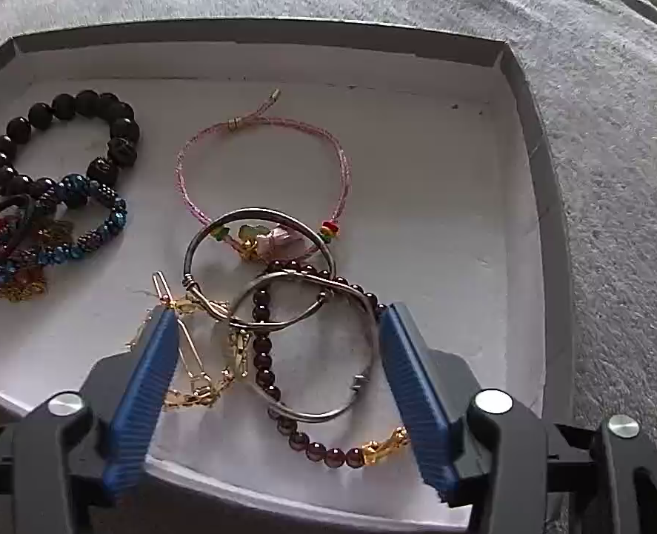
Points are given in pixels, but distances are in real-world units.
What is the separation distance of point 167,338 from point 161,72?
173 mm

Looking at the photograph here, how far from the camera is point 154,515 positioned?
11.0 centimetres

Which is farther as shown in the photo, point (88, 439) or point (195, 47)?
point (195, 47)

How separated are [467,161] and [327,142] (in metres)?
0.060

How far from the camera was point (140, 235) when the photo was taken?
0.165m

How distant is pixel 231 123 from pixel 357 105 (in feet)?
0.192

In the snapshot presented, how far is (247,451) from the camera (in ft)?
0.402

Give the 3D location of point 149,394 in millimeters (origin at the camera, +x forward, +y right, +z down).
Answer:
(89, -37, 28)

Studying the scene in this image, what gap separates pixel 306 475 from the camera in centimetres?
11.9

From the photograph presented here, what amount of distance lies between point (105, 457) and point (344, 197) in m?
0.128

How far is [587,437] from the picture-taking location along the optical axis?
8.2 centimetres

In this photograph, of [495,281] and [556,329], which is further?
[495,281]

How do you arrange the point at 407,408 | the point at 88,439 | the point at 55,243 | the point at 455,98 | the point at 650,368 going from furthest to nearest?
the point at 455,98 → the point at 55,243 → the point at 650,368 → the point at 407,408 → the point at 88,439

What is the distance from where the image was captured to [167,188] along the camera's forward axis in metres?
0.177

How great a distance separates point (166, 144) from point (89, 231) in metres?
0.055

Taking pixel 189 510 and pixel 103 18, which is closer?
pixel 189 510

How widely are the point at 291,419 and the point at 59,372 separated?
0.264 ft

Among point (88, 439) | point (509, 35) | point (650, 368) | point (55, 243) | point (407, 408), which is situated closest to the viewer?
point (88, 439)

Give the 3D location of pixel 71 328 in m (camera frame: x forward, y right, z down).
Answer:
(0.143, -0.090, 0.024)

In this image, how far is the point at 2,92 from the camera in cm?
21.3

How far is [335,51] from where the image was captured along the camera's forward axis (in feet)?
0.640

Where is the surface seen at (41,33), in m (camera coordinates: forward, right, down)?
(0.206, -0.170, -0.136)

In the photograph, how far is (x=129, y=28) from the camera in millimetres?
200
